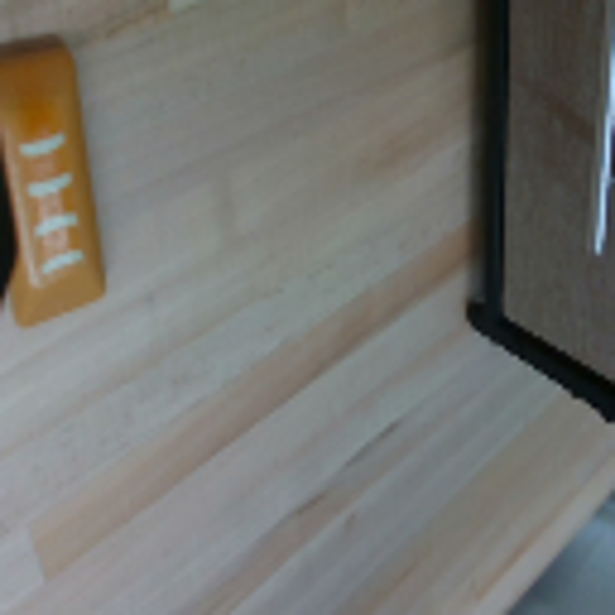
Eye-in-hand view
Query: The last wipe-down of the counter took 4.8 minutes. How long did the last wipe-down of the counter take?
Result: It took 4.8 minutes.
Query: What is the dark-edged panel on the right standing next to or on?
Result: It is at the right side of a light wooden surface made of strips.
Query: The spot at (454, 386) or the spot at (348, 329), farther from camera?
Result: The spot at (454, 386).
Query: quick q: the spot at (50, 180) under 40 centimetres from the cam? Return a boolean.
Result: True
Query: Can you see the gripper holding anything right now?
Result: No, nothing visible.
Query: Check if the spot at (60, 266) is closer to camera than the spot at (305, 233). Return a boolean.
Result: True
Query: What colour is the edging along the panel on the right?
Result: The edging is black.
